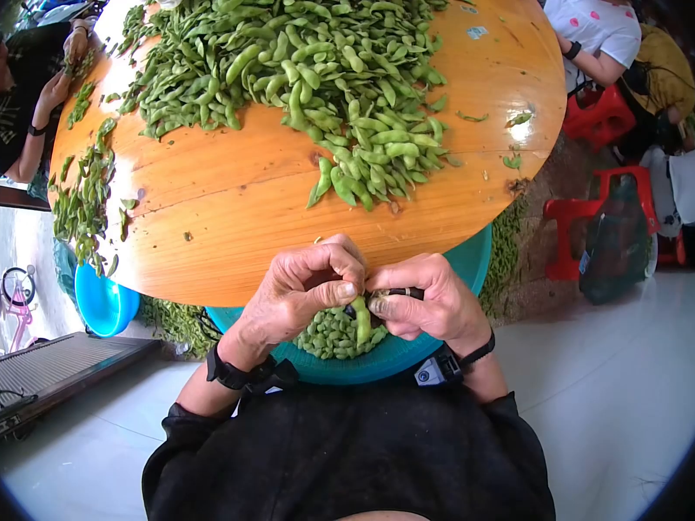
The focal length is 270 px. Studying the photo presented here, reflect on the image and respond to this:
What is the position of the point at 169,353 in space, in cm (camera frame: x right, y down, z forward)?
(-85.8, 47.1, 102.8)

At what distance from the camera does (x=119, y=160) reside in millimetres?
268

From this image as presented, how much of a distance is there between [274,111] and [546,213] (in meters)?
1.358

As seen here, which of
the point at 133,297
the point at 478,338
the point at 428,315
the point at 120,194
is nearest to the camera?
the point at 428,315

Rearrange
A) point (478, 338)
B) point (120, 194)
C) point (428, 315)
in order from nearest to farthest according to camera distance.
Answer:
point (428, 315) → point (478, 338) → point (120, 194)

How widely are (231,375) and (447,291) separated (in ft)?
0.758

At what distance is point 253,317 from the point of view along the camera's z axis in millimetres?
217

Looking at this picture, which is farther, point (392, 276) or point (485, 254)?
point (485, 254)

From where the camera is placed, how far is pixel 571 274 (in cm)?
103.7

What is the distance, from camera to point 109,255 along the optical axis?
0.906 feet

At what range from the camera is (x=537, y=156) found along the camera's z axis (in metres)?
0.281

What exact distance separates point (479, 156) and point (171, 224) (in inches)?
15.35

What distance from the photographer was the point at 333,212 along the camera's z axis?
28.1cm

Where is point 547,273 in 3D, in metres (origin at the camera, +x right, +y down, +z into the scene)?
(1.051, 0.085, 1.109)

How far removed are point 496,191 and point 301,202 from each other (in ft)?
0.768

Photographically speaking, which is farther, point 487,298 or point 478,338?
point 487,298

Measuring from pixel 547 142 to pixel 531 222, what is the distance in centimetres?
101.3

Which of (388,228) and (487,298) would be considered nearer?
(388,228)

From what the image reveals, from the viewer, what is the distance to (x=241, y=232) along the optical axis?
0.917 ft

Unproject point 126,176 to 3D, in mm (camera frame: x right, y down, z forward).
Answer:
(-317, -117, 270)

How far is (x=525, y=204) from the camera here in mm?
1070

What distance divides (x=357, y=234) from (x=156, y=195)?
10.32 inches

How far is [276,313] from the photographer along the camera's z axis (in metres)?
0.207
